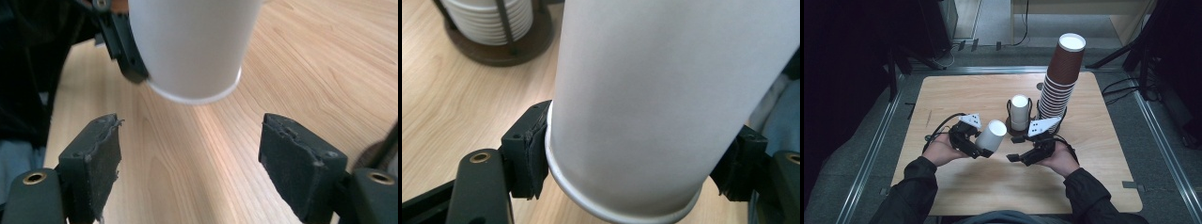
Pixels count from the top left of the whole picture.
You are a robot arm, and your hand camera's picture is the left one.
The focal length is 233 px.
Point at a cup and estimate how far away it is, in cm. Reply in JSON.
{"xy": [191, 41], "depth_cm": 10.4}
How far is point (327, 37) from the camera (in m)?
0.311
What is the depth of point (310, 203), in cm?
6.9
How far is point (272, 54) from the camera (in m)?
0.311
